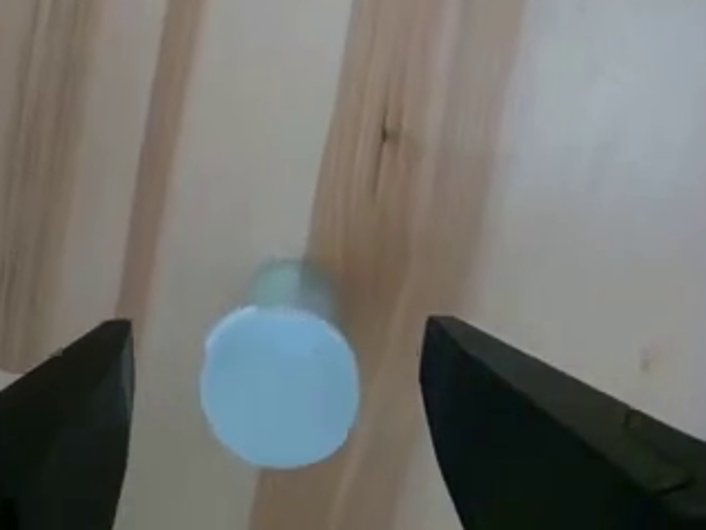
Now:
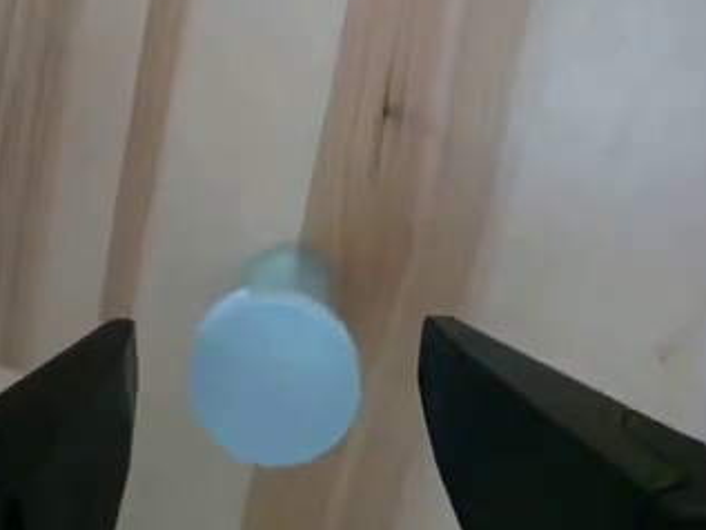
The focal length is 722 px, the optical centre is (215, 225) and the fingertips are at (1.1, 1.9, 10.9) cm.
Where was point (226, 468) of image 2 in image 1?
[232, 471]
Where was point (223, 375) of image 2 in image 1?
[231, 383]
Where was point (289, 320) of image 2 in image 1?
[292, 331]
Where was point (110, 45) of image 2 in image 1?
[124, 71]
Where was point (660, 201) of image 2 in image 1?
[644, 215]
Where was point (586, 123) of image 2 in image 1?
[575, 141]
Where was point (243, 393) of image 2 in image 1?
[250, 400]
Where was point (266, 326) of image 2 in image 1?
[271, 337]
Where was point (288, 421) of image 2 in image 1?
[292, 426]
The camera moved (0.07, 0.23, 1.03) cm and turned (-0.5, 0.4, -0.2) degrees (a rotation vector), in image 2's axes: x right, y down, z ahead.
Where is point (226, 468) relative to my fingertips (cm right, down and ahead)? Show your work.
Same point in image 1: (232, 471)
Lens distortion: small
Without the rotation = (232, 471) rotated by (0.5, -0.4, 0.2) degrees = (226, 464)
Shift in y = 464 - 468 = -4 px, too small to triangulate
Estimated depth ≈ 17.4 cm
Right of the camera = (x - centre x) · depth / focal length = (226 - 215) · 17.4 / 722 = 0.3 cm
Down from the camera = (y - centre y) · depth / focal length = (468 - 225) · 17.4 / 722 = 5.9 cm
Offset = (right, down, depth) - fingertips = (0.3, 5.9, 17.4) - (1.1, 1.9, 10.9) = (-0.8, 4.0, 6.5) cm
Between the fingers? no
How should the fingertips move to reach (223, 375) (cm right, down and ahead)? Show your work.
Same point in image 1: (231, 383)
Lens distortion: small
Without the rotation = (231, 383) rotated by (0.5, -0.4, 0.2) degrees = (225, 376)
Shift in x = 225 - 223 = 2 px, too small to triangulate
Estimated depth ≈ 10.7 cm
Right of the camera = (x - centre x) · depth / focal length = (223 - 215) · 10.7 / 722 = 0.1 cm
Down from the camera = (y - centre y) · depth / focal length = (375 - 225) · 10.7 / 722 = 2.2 cm
Offset = (right, down, depth) - fingertips = (0.1, 2.2, 10.7) - (1.1, 1.9, 10.9) = (-1.0, 0.3, -0.2) cm
Between the fingers? yes
